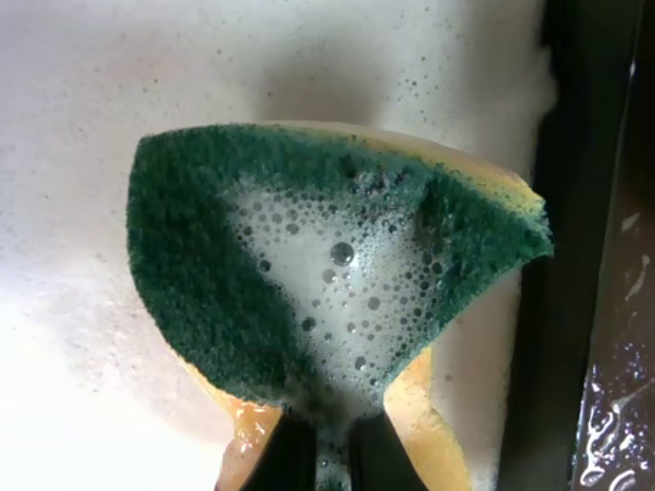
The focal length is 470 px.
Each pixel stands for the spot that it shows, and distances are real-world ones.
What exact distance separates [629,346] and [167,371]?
0.143 m

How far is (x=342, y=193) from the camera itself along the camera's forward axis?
0.239ft

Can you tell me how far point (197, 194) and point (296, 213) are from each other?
0.016 m

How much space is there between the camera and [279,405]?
80 mm

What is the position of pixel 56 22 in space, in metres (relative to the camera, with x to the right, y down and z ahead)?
(-0.066, -0.054, 0.114)

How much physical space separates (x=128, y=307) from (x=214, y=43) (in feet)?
0.237

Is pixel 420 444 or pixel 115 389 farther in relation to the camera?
pixel 115 389

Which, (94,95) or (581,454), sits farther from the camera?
(581,454)

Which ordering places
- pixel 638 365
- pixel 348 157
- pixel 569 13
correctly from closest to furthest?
1. pixel 348 157
2. pixel 569 13
3. pixel 638 365

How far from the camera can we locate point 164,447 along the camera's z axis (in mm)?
133

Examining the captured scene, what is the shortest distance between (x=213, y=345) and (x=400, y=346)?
1.25 inches

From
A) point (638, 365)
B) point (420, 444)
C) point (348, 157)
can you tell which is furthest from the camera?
point (638, 365)

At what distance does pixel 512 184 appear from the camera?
75 mm

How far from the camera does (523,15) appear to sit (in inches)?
4.82

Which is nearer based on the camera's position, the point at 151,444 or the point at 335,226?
the point at 335,226

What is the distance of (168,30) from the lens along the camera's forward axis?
0.116 m

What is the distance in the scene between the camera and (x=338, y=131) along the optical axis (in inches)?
2.86

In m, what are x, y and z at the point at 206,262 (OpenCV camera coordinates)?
(-0.020, 0.003, 0.076)

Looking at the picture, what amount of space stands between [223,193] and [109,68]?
0.067 meters

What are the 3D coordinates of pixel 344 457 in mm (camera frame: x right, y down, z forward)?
(3, 36, 79)

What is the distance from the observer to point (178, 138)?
0.072m

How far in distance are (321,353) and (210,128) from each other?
0.133 ft

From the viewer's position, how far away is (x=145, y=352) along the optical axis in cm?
12.8
